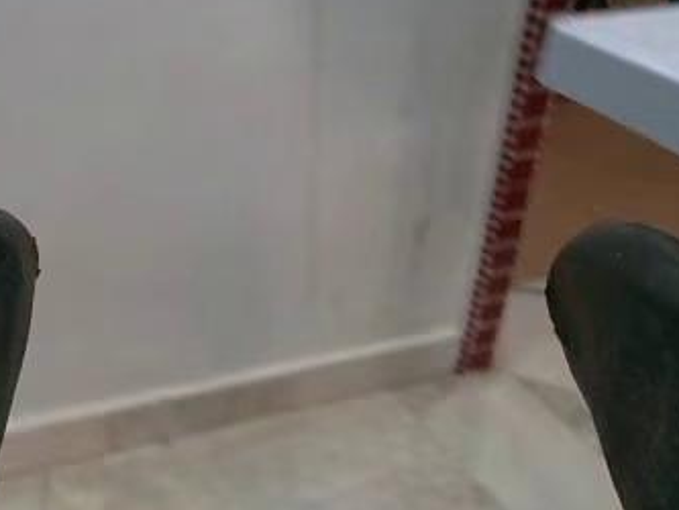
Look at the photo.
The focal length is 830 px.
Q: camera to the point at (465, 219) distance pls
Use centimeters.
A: 126.2
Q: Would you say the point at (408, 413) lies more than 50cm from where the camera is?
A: yep
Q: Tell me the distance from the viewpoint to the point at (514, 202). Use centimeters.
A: 125.4
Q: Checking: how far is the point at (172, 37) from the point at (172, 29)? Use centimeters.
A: 0.9
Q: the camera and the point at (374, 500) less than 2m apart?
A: yep
